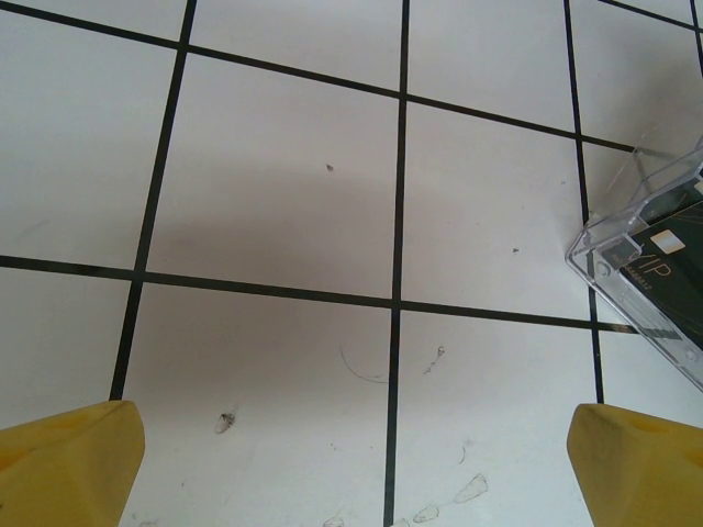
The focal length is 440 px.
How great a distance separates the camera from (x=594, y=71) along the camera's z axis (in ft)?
0.804

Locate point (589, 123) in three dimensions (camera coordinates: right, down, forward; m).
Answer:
(0.130, -0.077, 0.234)

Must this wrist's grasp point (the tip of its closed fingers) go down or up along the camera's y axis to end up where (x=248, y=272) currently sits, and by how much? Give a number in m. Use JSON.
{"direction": "up", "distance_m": 0.032}

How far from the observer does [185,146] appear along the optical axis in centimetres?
17.3

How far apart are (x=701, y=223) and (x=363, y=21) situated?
0.574 feet

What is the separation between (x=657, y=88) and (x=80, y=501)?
327 millimetres

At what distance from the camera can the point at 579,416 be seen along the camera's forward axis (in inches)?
3.58

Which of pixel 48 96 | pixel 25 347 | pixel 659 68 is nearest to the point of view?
pixel 25 347

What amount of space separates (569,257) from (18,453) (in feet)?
0.706

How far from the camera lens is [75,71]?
16.9 cm

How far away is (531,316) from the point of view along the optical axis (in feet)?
0.643

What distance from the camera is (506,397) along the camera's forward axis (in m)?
0.183

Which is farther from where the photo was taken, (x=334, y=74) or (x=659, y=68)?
(x=659, y=68)

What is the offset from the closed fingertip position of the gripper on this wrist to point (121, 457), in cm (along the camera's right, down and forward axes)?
(-4.7, 0.4, -0.7)

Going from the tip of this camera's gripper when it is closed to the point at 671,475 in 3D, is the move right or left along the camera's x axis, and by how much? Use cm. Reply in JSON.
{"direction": "right", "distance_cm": 4.8}

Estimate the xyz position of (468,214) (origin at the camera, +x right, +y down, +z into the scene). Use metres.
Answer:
(0.055, -0.024, 0.200)

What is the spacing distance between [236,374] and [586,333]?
15.8cm

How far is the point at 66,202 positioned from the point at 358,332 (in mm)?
119

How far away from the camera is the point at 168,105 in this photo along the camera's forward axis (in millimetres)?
175

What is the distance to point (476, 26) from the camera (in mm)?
229

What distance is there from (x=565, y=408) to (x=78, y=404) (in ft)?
0.627

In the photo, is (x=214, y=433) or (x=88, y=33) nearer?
(x=214, y=433)

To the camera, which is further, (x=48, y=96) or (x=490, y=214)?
(x=490, y=214)

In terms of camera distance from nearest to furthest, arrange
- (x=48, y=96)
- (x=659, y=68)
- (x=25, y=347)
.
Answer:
(x=25, y=347), (x=48, y=96), (x=659, y=68)

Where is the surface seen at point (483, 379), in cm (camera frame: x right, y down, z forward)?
(5.7, 4.8, 18.3)

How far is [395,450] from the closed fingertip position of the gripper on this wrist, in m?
0.083

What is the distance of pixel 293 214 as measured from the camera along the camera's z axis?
17.8 cm
